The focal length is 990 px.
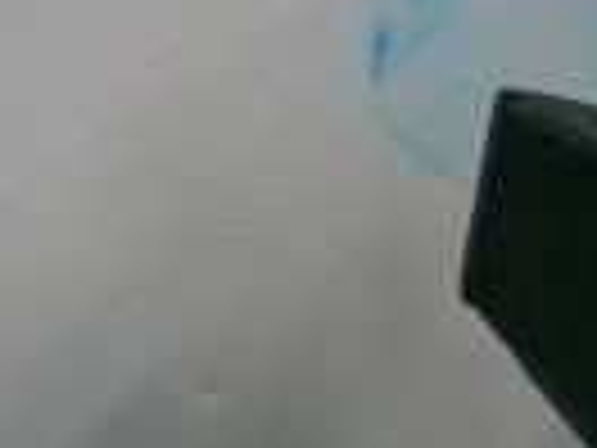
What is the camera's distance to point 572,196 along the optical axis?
9.6 centimetres

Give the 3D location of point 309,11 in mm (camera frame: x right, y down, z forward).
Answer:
(1, -35, 165)

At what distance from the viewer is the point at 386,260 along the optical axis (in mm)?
143

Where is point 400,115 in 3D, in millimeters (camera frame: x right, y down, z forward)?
(14, -16, 155)

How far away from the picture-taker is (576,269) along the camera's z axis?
96mm

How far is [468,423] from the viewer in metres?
0.132

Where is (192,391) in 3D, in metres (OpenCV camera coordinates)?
(-0.015, 0.023, 0.134)

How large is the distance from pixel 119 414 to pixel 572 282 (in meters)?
0.062

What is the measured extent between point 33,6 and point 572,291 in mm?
108

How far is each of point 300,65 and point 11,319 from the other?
0.060m

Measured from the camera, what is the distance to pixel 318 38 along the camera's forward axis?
0.162 meters

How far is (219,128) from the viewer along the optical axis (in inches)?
6.06

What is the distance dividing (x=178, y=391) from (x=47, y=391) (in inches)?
0.72

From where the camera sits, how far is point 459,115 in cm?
15.5

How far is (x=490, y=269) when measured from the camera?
0.356 ft

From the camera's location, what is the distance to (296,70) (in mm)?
159
